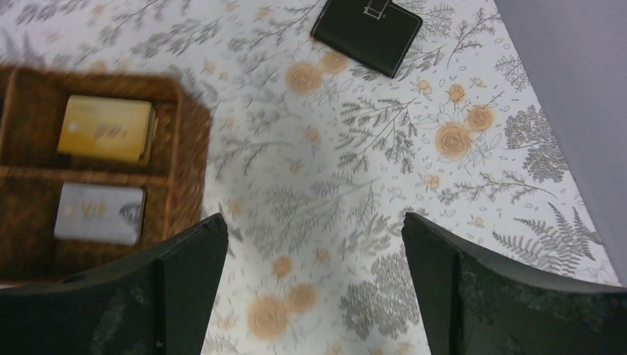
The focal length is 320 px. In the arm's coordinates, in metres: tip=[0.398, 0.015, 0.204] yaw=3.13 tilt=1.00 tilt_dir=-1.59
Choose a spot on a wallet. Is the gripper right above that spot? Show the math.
Wallet: pixel (369, 29)
Where the gripper would land: (315, 221)
Gap right in the picture ≈ 0.062 m
Gap up in the picture ≈ 0.209 m
Picture right, in the arm's axes = (cos(yaw), sin(yaw)) = (cos(3.13), sin(3.13)) = (-1.000, 0.012)
Picture up, in the arm's axes = (-sin(yaw), cos(yaw)) = (-0.012, -1.000)
Move = gap right × picture right + gap up × picture up = 0.062 × (-1.000, 0.012) + 0.209 × (-0.012, -1.000) = (-0.065, -0.208) m
New position = tip + move = (0.398, 0.015) + (-0.065, -0.208) = (0.333, -0.193) m
Distance to move = √((-0.065)² + (-0.208)²) = 0.218 m
Lined up (within 0.02 m)? 0.218 ≥ 0.02, so no
